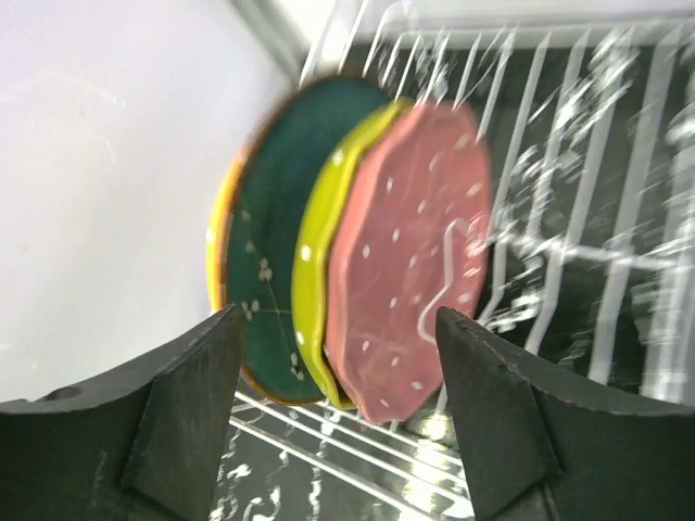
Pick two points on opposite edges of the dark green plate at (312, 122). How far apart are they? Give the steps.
Physical span: about 17.9 cm
Edges: (258, 389), (329, 76)
Span in the image = sqrt((329 - 258)^2 + (389 - 76)^2) = 321 px
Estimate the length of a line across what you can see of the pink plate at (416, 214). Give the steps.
Physical span: about 18.3 cm
Edges: (395, 418), (419, 106)
Span in the image = sqrt((419 - 395)^2 + (418 - 106)^2) = 313 px
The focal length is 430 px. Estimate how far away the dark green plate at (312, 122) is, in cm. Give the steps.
Distance from the camera = focal length * physical span / span in the image = 430 * 17.9 / 321 = 24.0 cm
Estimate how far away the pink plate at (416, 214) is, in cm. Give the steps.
Distance from the camera = focal length * physical span / span in the image = 430 * 18.3 / 313 = 25.1 cm
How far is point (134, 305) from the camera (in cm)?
40.1
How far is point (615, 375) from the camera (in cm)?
29.7
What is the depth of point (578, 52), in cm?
37.3
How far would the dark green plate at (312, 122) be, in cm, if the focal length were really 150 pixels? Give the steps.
Distance from the camera = focal length * physical span / span in the image = 150 * 17.9 / 321 = 8.4 cm
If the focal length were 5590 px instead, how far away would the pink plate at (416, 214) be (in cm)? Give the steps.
Distance from the camera = focal length * physical span / span in the image = 5590 * 18.3 / 313 = 326.8 cm
